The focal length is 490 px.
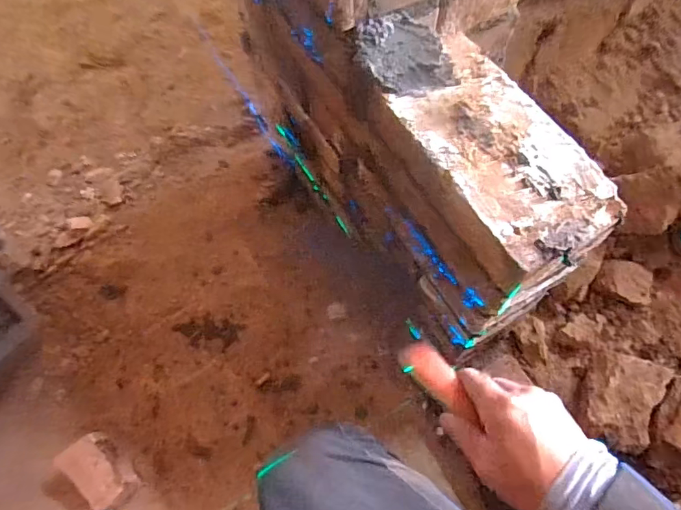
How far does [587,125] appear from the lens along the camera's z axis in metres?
0.914

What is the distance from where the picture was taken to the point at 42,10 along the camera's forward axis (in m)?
1.217

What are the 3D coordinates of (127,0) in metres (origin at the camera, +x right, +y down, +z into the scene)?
(-0.515, -0.615, 1.217)

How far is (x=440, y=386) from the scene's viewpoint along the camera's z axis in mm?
426

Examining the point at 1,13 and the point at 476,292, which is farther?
the point at 1,13

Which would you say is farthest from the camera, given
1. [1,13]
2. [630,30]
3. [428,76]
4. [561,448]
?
[1,13]

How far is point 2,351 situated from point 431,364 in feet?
2.101

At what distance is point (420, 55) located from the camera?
1.427 ft

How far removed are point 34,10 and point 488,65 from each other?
49.27 inches

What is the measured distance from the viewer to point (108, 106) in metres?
1.086

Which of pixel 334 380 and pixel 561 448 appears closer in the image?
pixel 561 448

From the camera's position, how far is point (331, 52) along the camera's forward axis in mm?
476

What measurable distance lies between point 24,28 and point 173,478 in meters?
1.092

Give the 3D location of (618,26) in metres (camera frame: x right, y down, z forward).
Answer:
(0.530, -0.434, 0.924)

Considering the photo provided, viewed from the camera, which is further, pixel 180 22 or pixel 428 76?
pixel 180 22

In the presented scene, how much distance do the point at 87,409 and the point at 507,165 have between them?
750 mm

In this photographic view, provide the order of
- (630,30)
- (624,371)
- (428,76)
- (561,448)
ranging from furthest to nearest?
(630,30) > (624,371) > (428,76) > (561,448)

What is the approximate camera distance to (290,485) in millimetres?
509

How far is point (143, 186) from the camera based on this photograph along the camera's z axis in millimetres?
960

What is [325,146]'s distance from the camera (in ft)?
2.170

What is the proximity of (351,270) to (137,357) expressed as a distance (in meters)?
0.389

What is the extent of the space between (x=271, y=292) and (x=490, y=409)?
548 mm

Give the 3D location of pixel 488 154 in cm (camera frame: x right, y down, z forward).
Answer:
(11.9, -8.0, 38.9)
